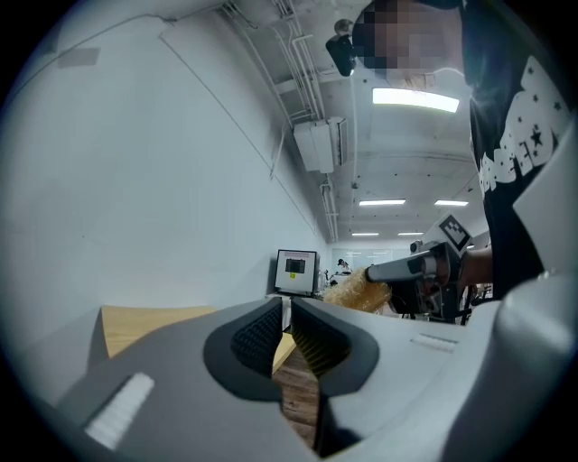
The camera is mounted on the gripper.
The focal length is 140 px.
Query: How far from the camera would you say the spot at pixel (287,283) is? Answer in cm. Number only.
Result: 133.5
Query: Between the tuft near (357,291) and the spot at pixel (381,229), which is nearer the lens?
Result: tuft near (357,291)
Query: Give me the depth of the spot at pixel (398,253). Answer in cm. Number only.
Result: 529.6
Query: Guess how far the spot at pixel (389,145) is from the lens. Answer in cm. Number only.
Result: 213.2
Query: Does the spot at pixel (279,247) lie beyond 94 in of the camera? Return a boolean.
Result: False
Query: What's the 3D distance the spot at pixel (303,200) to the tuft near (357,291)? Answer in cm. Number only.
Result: 285.6
